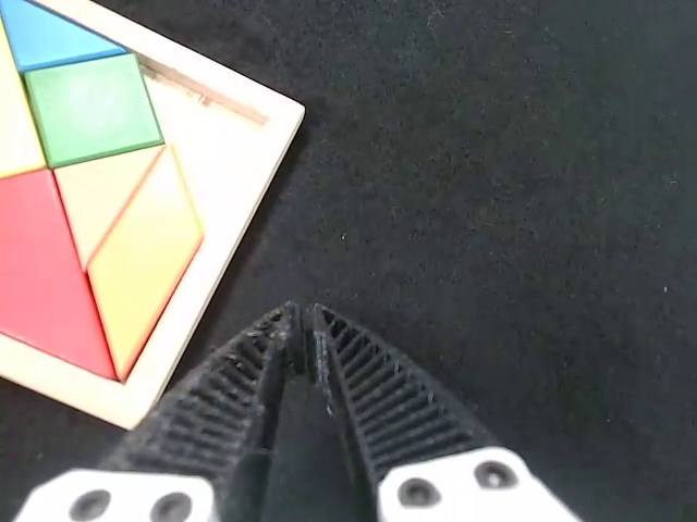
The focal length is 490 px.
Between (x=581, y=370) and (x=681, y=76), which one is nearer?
(x=581, y=370)

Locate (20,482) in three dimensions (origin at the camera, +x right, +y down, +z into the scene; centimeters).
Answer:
(-9.0, 6.4, 13.8)

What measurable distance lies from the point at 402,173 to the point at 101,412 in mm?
129

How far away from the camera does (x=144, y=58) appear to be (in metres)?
0.18

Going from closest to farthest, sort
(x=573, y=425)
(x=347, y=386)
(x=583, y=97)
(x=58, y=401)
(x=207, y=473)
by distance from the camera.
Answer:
(x=207, y=473)
(x=347, y=386)
(x=58, y=401)
(x=573, y=425)
(x=583, y=97)

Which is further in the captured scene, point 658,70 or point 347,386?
point 658,70

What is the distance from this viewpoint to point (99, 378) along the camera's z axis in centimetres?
14.4

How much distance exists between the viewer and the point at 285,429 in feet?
0.51

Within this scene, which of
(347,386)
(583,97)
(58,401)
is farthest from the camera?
(583,97)

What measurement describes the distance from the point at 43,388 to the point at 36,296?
27mm

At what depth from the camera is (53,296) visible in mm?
147

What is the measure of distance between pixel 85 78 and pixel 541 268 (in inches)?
7.02

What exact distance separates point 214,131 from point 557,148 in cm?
14.0

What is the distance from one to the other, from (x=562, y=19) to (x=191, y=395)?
0.765ft

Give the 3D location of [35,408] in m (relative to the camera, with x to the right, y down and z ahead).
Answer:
(-0.089, 0.045, 0.144)

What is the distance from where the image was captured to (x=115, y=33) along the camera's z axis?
17.6cm

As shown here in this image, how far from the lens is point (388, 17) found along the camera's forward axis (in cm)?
21.1

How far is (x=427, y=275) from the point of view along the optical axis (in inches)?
7.08

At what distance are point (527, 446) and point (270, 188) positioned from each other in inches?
4.96

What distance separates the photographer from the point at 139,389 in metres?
0.15

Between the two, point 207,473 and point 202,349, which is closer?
point 207,473

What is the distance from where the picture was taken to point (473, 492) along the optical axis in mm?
75

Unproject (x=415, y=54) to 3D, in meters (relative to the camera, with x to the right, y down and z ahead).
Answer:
(0.031, -0.083, 0.208)
